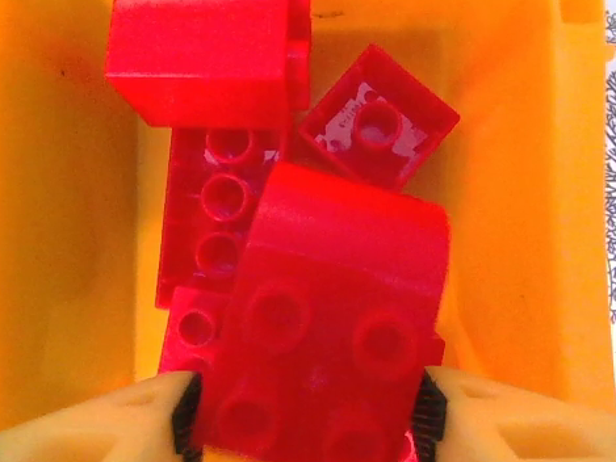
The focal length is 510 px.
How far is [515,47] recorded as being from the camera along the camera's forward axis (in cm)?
9.8

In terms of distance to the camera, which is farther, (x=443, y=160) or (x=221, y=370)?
(x=443, y=160)

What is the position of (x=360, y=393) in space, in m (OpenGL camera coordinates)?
(0.008, -0.026, -0.083)

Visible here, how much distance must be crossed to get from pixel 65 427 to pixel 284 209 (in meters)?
0.044

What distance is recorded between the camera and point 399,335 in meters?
0.082

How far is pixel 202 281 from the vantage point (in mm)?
142

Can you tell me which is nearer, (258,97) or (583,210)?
(583,210)

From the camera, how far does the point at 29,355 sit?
0.349ft

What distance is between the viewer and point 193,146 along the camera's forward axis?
5.55 inches

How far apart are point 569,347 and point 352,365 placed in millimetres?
36

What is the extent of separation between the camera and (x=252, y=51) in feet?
0.345

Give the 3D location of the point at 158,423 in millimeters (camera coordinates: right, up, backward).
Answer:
(-21, -27, -75)

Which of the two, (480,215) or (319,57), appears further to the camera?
(319,57)

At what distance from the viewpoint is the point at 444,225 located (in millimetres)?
83

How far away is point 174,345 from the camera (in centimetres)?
12.0

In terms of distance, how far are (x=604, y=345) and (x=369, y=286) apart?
41 millimetres

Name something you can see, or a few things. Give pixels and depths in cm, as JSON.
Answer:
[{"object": "red lego", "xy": [331, 330], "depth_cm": 8.2}]

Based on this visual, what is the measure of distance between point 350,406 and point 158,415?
0.096ft
